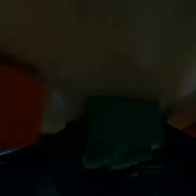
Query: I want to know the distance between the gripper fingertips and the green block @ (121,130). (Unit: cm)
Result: 3.9 centimeters
